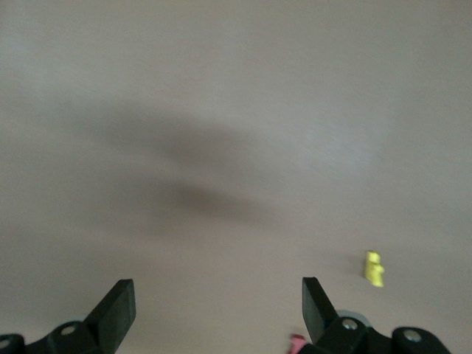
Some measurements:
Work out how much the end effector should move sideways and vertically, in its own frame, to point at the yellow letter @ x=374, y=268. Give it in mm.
170 right, 63 down
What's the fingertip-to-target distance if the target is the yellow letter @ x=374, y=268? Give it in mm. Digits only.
239
